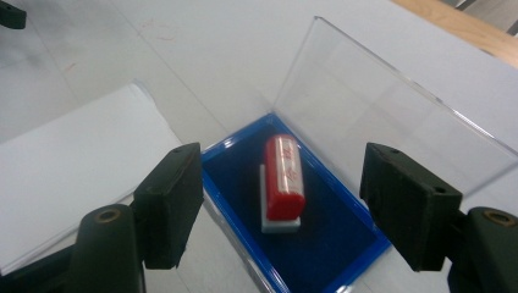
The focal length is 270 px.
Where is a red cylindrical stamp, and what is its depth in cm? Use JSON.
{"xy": [285, 186], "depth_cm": 13.4}
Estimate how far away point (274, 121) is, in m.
0.22
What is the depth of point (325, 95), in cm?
25.7
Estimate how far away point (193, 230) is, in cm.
18.8
